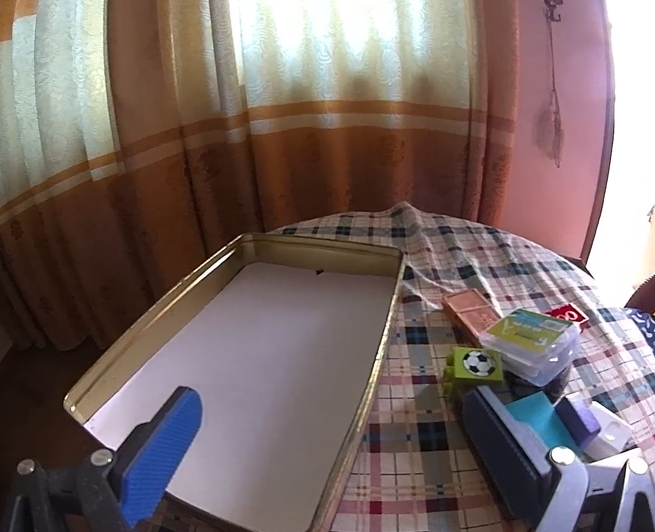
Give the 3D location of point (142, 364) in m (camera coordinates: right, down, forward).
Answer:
(-0.165, 0.083, 0.236)

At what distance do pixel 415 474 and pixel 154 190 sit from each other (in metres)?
0.74

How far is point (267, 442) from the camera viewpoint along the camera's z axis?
0.601 feet

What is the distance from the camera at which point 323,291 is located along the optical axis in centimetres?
33.4

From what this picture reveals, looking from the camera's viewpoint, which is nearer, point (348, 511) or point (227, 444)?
point (348, 511)

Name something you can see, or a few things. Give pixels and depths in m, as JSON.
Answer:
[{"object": "checked worktop", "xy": [408, 509], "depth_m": 0.143}]

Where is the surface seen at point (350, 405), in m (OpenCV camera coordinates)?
(0.016, 0.098, 0.208)

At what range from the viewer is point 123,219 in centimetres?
75.5

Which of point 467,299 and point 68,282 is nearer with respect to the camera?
point 467,299

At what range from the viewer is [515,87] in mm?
531

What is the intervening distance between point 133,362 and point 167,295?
0.07 metres

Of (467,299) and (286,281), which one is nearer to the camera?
(467,299)

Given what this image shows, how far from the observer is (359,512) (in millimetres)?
145

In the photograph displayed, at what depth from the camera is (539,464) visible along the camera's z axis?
0.181ft

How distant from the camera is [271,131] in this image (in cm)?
66.6

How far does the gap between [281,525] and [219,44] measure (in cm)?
80.0

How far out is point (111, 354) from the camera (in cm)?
20.1

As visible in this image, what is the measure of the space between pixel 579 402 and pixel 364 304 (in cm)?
21.5
